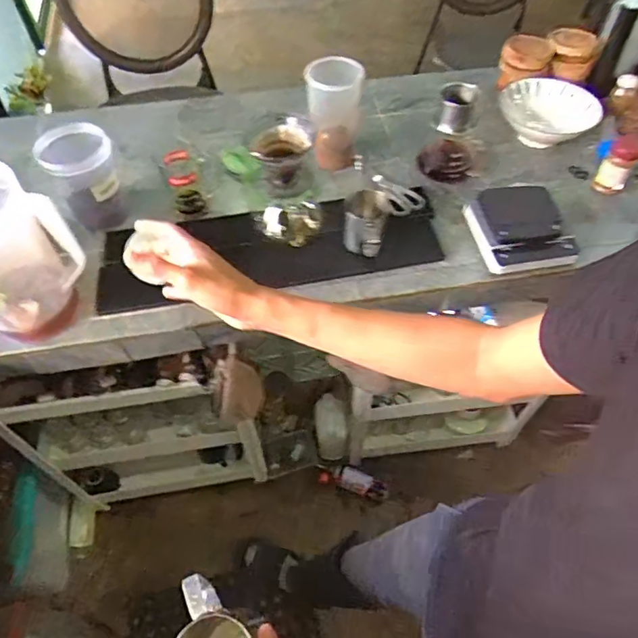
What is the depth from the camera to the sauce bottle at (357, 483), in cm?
155.9
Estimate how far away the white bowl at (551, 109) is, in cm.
106.9
